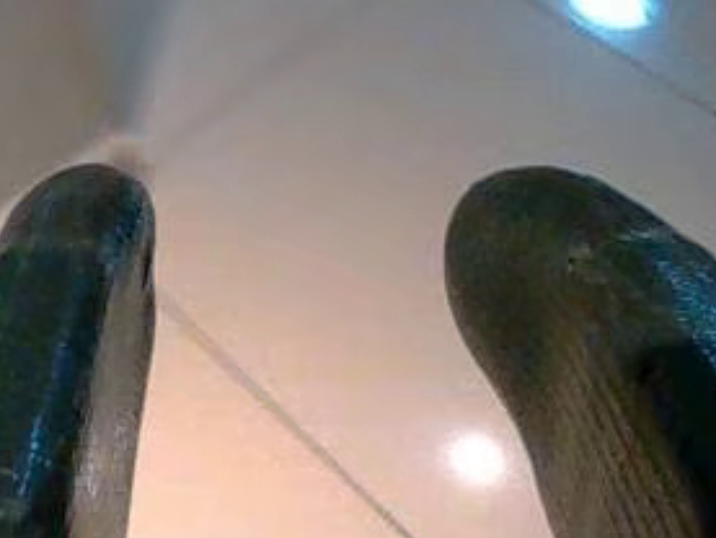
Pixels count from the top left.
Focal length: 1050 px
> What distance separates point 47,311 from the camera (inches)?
2.7
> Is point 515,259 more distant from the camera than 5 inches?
No
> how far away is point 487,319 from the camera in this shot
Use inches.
3.9
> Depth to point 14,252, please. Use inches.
3.0
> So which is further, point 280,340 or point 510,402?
point 280,340
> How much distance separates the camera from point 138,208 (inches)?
3.5
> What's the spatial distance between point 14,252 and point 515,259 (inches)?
1.6
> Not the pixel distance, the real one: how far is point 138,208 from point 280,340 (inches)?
31.6
